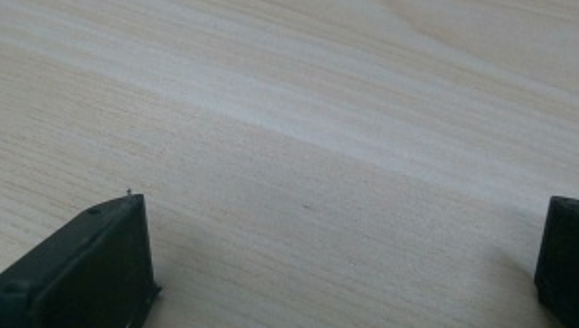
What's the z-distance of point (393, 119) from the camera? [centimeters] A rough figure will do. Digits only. 12
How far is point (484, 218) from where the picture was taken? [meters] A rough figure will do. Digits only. 0.10
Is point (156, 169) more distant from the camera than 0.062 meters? yes
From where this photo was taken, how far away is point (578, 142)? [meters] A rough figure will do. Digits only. 0.11
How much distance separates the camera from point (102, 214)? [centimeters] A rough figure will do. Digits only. 7
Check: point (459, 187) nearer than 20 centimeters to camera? yes
